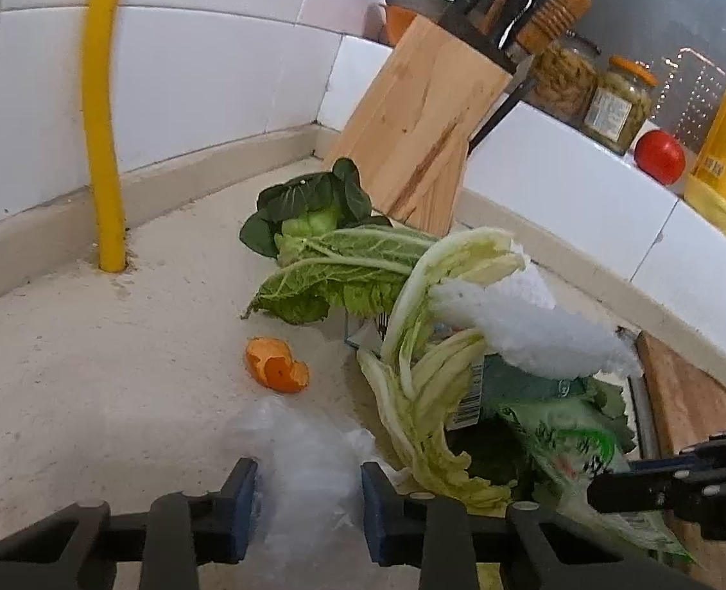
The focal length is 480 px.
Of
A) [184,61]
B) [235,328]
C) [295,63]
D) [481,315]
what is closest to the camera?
[481,315]

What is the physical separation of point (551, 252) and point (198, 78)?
42.9 centimetres

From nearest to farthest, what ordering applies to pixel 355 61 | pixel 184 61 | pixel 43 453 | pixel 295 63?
1. pixel 43 453
2. pixel 184 61
3. pixel 295 63
4. pixel 355 61

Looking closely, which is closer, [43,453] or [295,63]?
[43,453]

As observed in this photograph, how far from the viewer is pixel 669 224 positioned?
49.4 cm

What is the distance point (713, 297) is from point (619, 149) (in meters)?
0.221

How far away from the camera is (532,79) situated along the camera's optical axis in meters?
0.429

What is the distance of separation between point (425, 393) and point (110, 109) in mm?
241

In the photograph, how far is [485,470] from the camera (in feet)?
0.757

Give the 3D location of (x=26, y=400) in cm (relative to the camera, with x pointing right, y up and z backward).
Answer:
(-15.9, -4.6, -18.2)

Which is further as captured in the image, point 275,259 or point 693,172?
point 693,172

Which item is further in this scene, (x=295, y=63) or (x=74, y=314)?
(x=295, y=63)

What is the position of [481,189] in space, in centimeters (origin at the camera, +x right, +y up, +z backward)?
(14.6, 13.0, -56.6)

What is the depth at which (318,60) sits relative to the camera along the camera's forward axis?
0.516 meters

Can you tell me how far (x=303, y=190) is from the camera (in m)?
0.344

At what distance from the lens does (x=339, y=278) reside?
25.8 centimetres

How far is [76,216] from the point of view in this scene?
26.7cm

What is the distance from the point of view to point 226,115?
1.339ft

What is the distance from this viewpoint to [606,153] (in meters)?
0.499

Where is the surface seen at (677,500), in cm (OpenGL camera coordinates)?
(12.9, -7.5, -14.9)

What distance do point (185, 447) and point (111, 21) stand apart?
0.786ft

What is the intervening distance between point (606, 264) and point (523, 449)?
1.316ft

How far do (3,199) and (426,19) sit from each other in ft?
1.269
